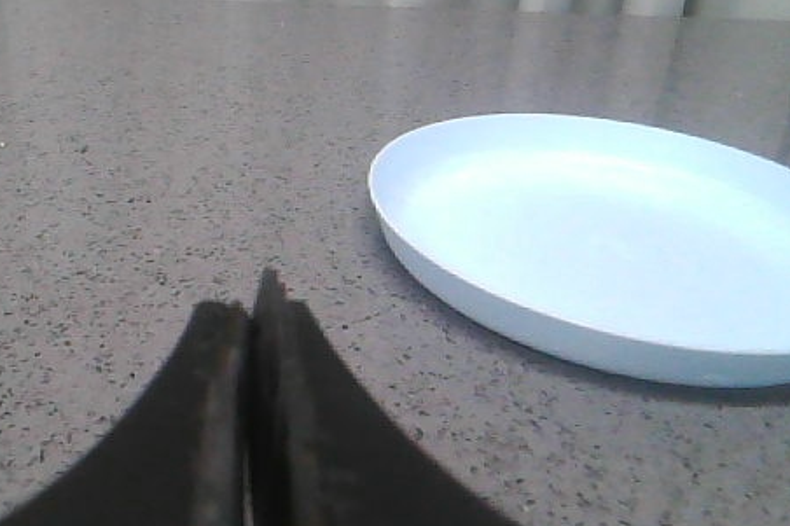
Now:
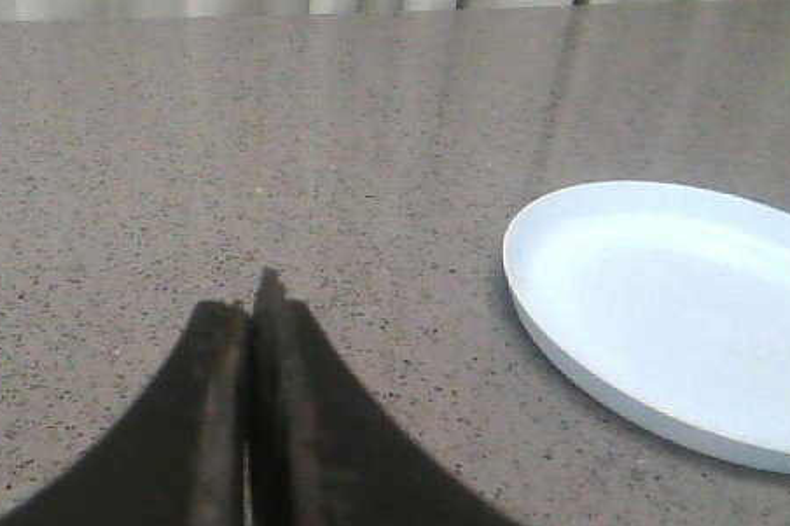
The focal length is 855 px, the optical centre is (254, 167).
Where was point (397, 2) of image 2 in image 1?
[614, 11]
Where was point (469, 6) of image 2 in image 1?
[696, 19]
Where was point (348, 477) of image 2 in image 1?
on the gripper
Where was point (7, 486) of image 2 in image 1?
hidden
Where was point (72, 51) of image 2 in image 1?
[277, 26]
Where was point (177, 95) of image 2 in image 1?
[383, 61]
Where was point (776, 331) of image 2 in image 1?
out of view
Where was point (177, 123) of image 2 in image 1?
[384, 80]
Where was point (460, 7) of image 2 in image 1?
[686, 20]
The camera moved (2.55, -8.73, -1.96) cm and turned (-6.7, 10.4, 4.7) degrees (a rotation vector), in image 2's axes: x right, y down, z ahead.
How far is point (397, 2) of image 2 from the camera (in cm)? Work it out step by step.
Match in image 1: (614, 11)
Lens distortion: small
Corrected for the turn = (614, 11) rotated by (6.7, -10.4, -4.7) degrees = (433, -106)
Shift in y = -106 - 2 = -108 px
Pixels from centre = -106 - 167 = -273 px
Depth = (focal length * move down - pixels from centre * move ahead) / shift = (855 * (-8.73) - (-273) * (-1.96)) / (-108) = (-7464.15 - 535.08) / (-108) = -7999.23 / (-108) = 74.1 cm
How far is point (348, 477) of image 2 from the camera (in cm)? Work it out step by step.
Match in image 1: it moves with the camera, so can't triangulate
Depth by eye ~ 7.5 cm
